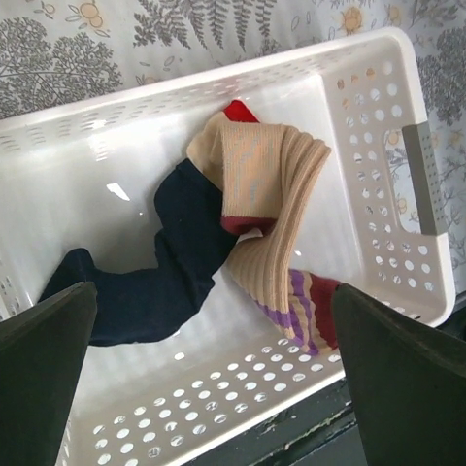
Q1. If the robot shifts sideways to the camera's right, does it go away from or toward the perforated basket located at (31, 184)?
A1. away from

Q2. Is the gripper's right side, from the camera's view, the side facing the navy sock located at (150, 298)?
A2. no

